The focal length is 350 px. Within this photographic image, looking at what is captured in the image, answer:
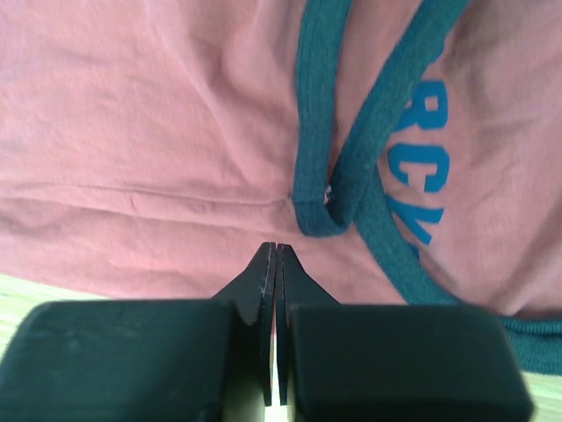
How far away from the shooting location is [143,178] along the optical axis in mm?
180

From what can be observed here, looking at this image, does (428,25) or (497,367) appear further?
(428,25)

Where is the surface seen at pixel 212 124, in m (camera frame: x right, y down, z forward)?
(-0.033, -0.041, 0.162)

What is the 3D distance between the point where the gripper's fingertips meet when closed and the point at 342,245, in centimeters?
3.9

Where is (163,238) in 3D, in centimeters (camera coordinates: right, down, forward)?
(-6.9, 1.6, 20.0)

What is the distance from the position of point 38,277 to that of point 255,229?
175mm

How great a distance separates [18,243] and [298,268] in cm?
21.8

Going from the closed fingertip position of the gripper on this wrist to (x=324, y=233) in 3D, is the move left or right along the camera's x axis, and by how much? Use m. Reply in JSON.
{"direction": "right", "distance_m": 0.022}

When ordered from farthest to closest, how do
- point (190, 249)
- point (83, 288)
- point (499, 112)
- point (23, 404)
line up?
point (83, 288) → point (190, 249) → point (499, 112) → point (23, 404)

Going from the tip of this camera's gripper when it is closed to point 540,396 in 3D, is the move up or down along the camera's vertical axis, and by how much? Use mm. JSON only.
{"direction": "down", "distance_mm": 72}

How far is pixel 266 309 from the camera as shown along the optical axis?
78 mm

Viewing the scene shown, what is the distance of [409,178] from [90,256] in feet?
0.648

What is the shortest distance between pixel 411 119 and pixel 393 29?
3.4cm

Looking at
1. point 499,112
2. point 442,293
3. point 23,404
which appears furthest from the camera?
point 442,293

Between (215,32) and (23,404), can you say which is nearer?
(23,404)

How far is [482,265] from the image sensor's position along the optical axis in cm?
15.4

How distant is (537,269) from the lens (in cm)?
14.8

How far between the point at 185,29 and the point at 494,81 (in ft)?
0.404

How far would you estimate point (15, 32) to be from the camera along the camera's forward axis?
17.6 centimetres

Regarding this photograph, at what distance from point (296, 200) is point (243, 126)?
40 mm

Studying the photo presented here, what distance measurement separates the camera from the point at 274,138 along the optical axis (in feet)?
0.495

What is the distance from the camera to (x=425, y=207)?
0.492 ft

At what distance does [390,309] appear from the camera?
0.112 ft

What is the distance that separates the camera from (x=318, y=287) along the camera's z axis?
0.095 metres

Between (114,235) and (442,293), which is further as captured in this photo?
(114,235)

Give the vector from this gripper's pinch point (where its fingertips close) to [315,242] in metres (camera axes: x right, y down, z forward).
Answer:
(0.020, -0.002, 0.024)

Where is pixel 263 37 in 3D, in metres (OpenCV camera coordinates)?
(-0.007, -0.064, 0.127)
